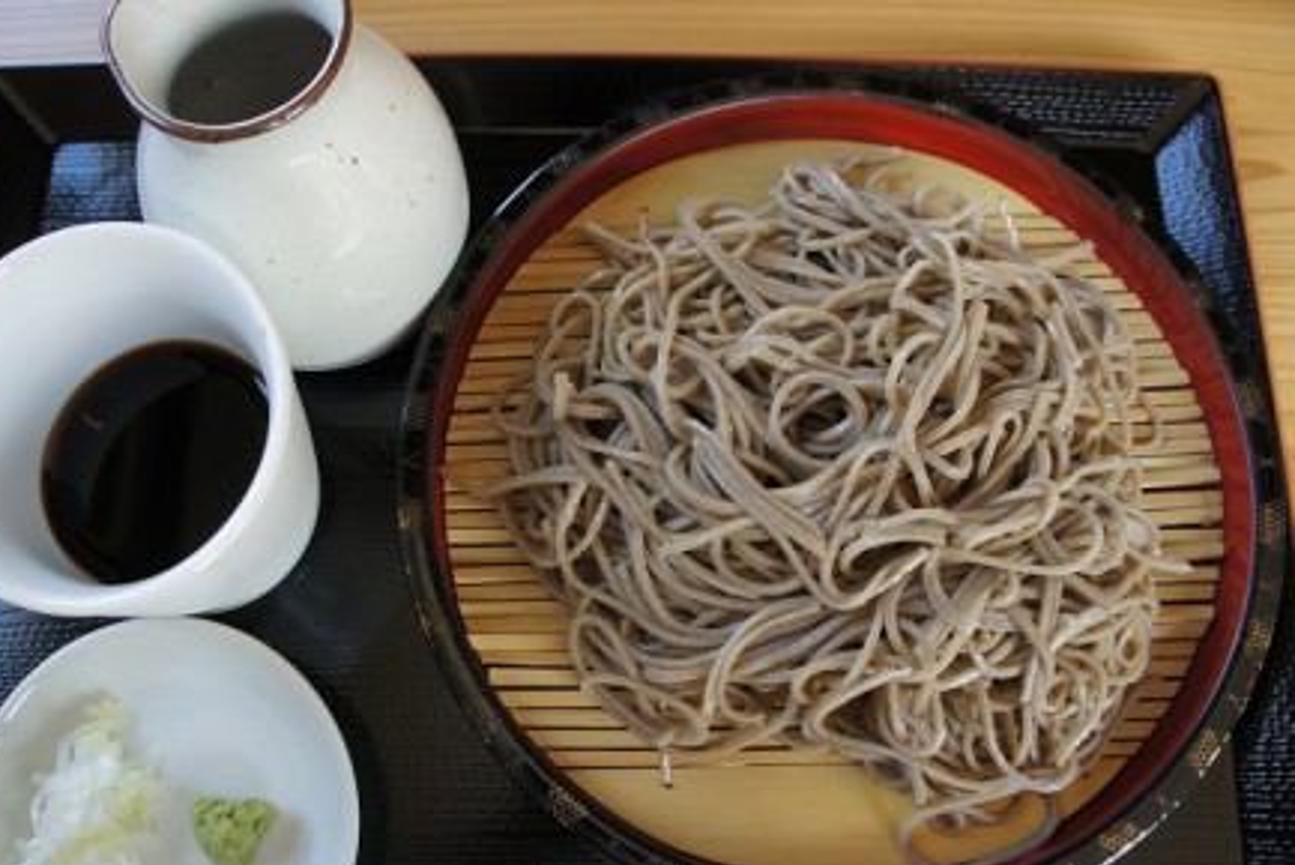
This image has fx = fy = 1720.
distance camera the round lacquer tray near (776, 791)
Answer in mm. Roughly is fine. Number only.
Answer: 440
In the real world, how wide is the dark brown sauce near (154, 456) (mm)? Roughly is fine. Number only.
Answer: 69
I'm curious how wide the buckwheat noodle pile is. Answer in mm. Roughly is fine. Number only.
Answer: 178
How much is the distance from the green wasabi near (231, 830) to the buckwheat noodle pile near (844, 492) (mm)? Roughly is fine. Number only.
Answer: 176
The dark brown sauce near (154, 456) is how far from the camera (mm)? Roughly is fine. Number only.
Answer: 465
